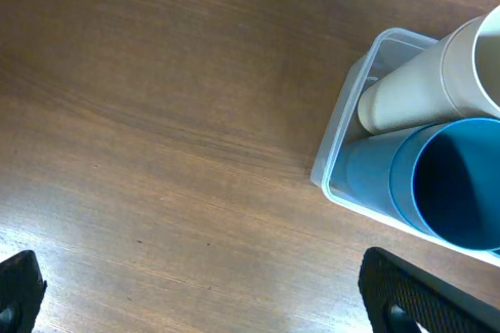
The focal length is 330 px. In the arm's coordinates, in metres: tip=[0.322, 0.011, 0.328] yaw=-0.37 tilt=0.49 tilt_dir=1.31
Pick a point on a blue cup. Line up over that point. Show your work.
Blue cup: pixel (462, 160)
Going straight down, the gripper lands at: (218, 183)
Gap right in the picture ≈ 0.209 m
Gap up in the picture ≈ 0.033 m
Picture right, in the arm's axes = (cos(yaw), sin(yaw)) = (cos(-0.37), sin(-0.37)) = (0.932, -0.362)
Picture up, in the arm's axes = (-sin(yaw), cos(yaw)) = (0.362, 0.932)
Move = gap right × picture right + gap up × picture up = 0.209 × (0.932, -0.362) + 0.033 × (0.362, 0.932) = (0.207, -0.045) m
New position = tip + move = (0.322, 0.011) + (0.207, -0.045) = (0.529, -0.034) m
Distance to move = √(0.207² + (-0.045)²) = 0.212 m
Lined up already (within 0.02 m)? 0.212 ≥ 0.02, so no
